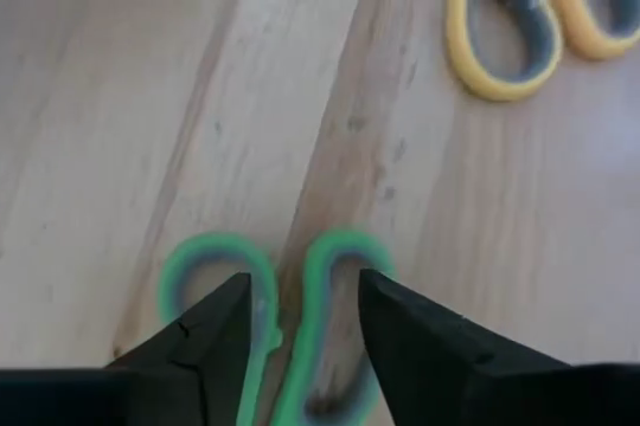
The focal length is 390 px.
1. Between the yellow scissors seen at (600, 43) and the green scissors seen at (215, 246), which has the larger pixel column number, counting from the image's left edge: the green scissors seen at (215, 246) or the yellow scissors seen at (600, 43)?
the yellow scissors
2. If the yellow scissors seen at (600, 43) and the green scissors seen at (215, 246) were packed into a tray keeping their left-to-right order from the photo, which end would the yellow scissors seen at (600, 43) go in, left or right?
right
